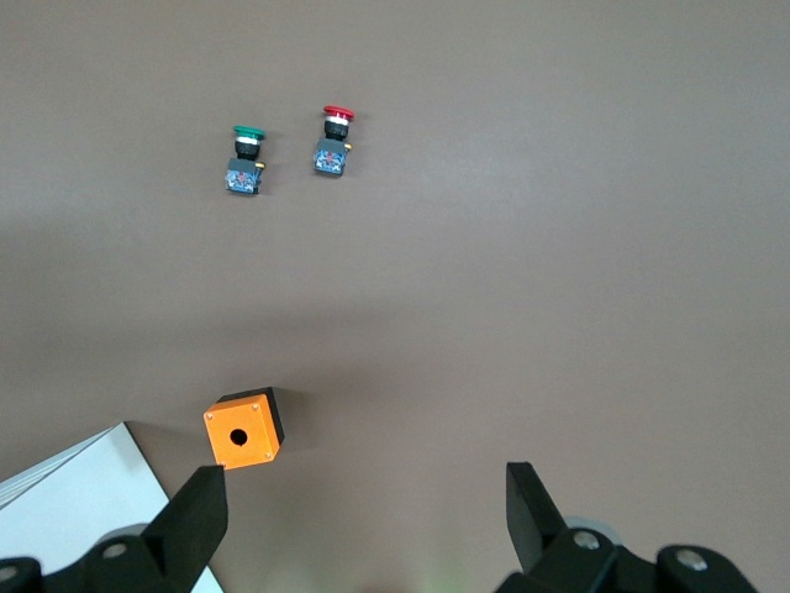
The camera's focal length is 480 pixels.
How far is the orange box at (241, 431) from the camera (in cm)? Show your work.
Actual span ≈ 8.6 cm
Opposite edges: (208, 439), (278, 423)
Span in pixels = √((278 - 208)² + (439 - 423)²) = 72 px
Distance = focal length · actual span / span in pixels = 480 · 8.6 / 72 = 57.3 cm
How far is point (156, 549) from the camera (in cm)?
11.3
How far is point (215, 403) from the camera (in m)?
0.647
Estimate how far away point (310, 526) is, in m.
0.678
